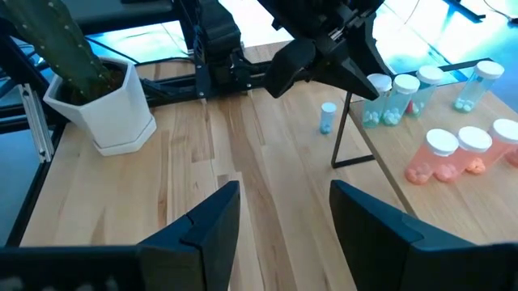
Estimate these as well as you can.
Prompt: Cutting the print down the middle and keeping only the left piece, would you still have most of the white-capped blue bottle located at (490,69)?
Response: no

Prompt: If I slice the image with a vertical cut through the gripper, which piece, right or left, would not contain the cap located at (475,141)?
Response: left

